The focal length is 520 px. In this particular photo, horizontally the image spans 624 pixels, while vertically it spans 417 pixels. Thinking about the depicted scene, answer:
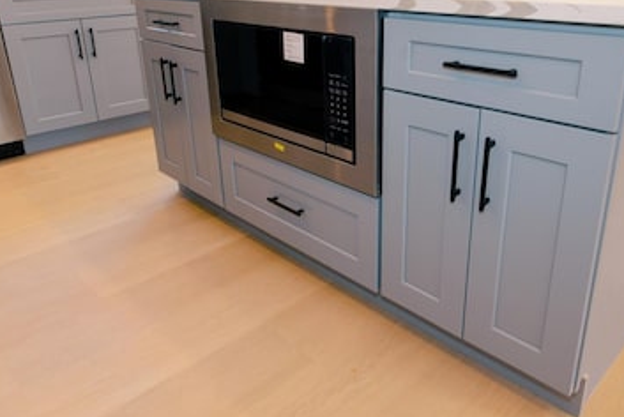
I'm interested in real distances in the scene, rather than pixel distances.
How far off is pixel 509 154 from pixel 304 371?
0.78 metres

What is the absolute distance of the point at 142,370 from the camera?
148 cm

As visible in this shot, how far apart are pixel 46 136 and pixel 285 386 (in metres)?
2.33

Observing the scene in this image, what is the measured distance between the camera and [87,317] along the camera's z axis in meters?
1.70

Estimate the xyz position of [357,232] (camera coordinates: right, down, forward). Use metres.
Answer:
(0.14, 0.06, 1.53)

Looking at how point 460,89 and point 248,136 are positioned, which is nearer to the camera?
point 460,89

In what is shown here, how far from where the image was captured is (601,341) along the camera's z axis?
4.05 ft

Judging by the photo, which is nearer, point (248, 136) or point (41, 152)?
point (248, 136)

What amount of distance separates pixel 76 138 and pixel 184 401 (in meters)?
2.27

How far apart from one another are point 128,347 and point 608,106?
1.36m

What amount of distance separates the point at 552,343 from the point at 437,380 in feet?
1.10

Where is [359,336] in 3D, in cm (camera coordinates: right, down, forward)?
(14, 36, 154)

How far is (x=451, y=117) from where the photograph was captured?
1.15m

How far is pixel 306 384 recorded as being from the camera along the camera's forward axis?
4.59 feet

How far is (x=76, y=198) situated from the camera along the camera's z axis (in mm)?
2457

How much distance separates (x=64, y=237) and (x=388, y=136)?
4.75ft

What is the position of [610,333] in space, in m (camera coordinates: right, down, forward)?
(0.74, 0.30, 1.28)

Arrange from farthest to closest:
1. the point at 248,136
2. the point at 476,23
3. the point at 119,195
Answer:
the point at 119,195
the point at 248,136
the point at 476,23

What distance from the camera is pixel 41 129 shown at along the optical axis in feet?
9.61

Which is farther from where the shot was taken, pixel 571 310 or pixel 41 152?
pixel 41 152

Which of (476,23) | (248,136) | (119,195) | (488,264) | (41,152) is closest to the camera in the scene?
(476,23)

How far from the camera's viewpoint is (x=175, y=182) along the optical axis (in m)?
2.55

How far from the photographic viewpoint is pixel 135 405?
138 centimetres
